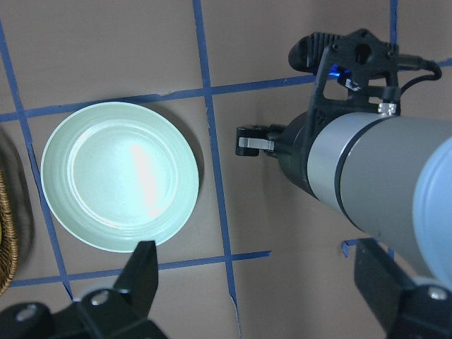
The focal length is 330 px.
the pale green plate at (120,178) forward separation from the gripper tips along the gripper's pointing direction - 27.4 centimeters
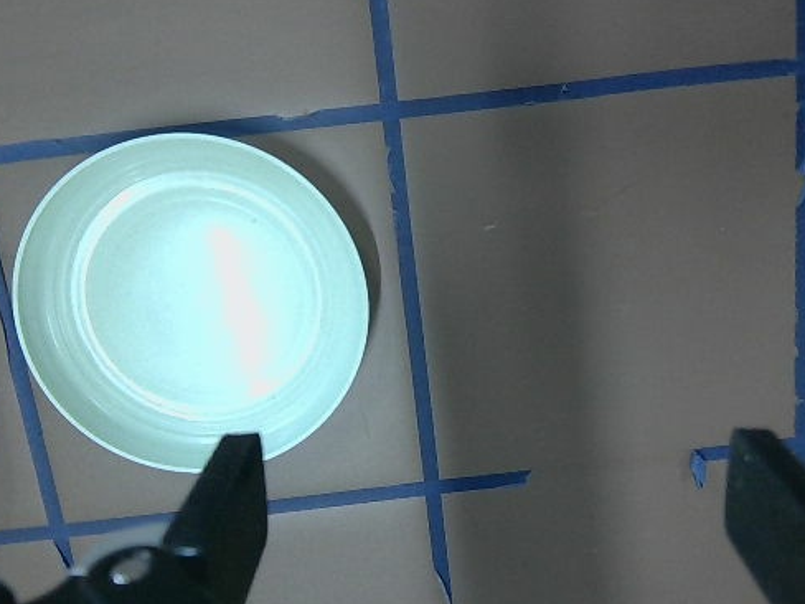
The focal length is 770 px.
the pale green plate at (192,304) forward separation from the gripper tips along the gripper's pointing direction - 28.7 centimeters
